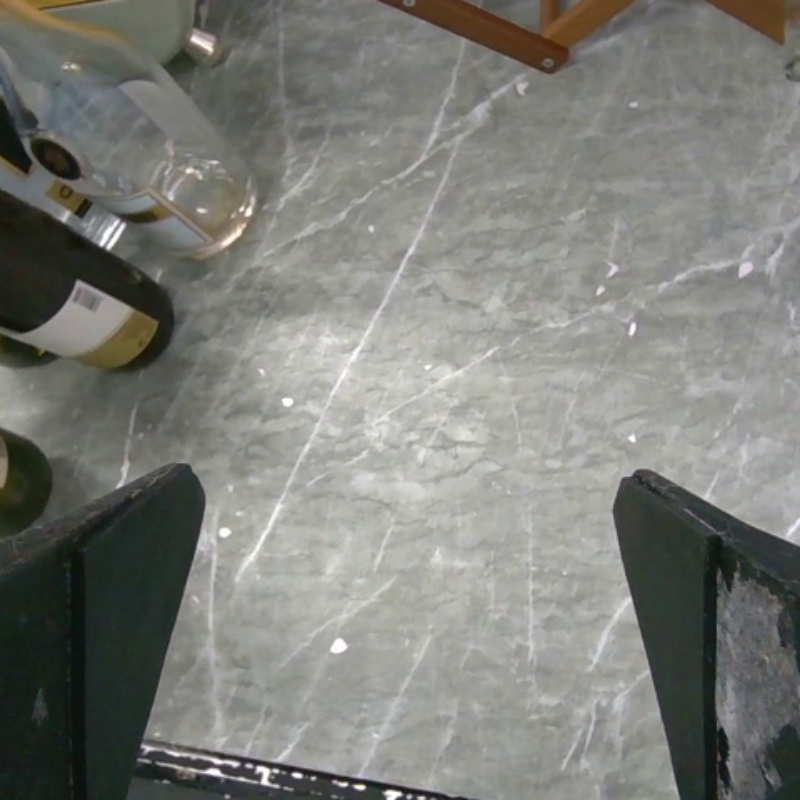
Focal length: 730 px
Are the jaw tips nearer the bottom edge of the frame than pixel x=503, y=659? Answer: No.
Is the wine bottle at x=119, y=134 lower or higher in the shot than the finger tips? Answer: In the shot, the wine bottle at x=119, y=134 appears higher than the finger tips.
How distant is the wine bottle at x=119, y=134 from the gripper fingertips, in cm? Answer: Straight-line range from the fingertips to the wine bottle at x=119, y=134: 34.8 centimeters.
